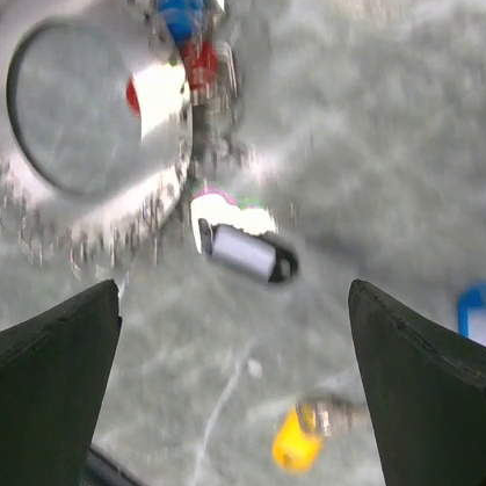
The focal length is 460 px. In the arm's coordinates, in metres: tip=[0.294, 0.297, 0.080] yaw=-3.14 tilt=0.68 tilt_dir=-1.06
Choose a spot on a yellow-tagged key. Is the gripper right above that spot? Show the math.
Yellow-tagged key: at (295, 450)
Going straight down, the gripper lands at: (292, 235)
Error right in the image ≈ 0.005 m
Error up in the image ≈ -0.119 m
Image right, in the arm's axes = (cos(yaw), sin(yaw)) = (cos(-3.14), sin(-3.14)) = (-1.000, -0.002)
Image up, in the arm's axes = (-sin(yaw), cos(yaw)) = (0.002, -1.000)
Move = error right * image right + error up * image up = 0.005 * (-1.000, -0.002) + (-0.119) * (0.002, -1.000) = (-0.005, 0.119) m
Goal = tip + move = (0.294, 0.297) + (-0.005, 0.119) = (0.289, 0.416) m
Length of the move = sqrt((-0.005)^2 + 0.119^2) = 0.119 m
Lined up (within 0.02 m)? 0.119 >= 0.02, so no
